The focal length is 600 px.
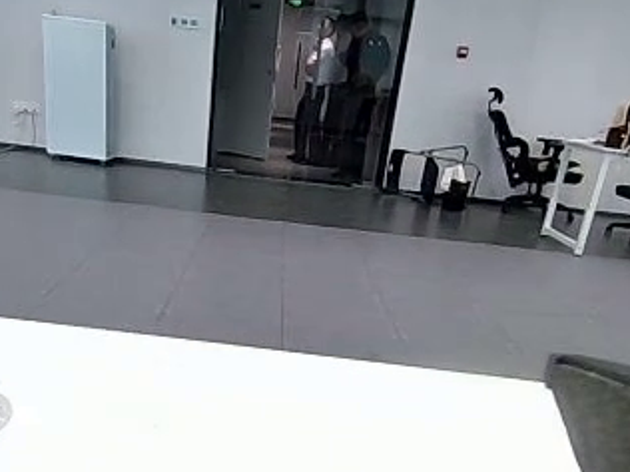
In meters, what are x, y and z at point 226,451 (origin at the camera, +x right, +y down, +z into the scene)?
(-0.048, 0.118, 0.316)

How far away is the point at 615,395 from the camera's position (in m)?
0.079

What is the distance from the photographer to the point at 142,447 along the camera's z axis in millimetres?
307

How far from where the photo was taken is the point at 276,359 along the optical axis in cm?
44.8

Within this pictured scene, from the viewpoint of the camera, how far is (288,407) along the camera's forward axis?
37.6 centimetres

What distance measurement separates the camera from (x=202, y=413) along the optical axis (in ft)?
1.150

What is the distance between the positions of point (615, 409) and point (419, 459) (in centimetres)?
28.2

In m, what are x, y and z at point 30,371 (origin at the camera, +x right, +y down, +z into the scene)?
(-0.184, 0.087, 0.369)

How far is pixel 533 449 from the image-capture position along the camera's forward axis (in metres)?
0.369

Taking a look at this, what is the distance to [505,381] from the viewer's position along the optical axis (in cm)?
46.4

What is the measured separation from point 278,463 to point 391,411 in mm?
105

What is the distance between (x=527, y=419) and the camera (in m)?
0.408

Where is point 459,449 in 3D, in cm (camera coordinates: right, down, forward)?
(8.7, 12.8, 35.6)

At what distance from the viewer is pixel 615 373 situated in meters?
0.081
